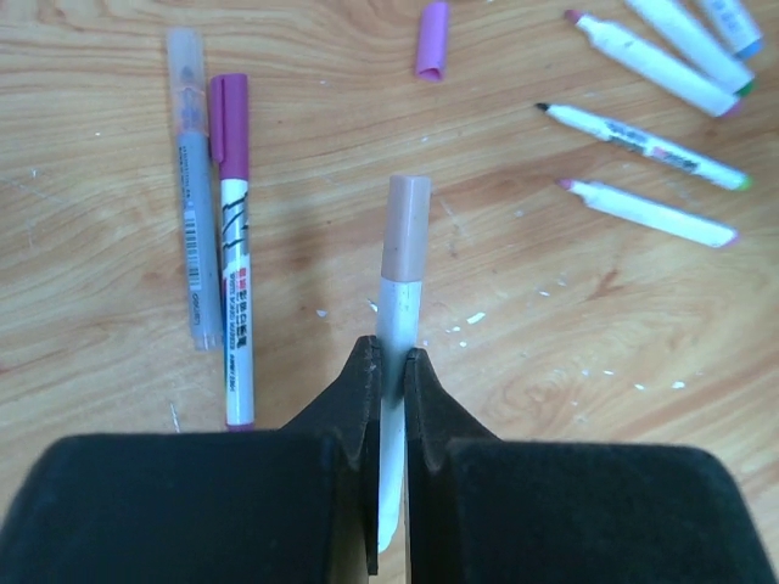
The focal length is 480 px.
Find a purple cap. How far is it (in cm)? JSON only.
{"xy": [228, 112], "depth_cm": 17.8}
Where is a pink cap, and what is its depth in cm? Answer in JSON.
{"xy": [433, 27], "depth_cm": 20.3}
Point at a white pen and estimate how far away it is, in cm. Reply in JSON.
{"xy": [637, 140], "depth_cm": 23.5}
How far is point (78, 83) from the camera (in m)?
0.172
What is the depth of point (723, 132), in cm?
26.4
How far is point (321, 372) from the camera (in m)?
0.197
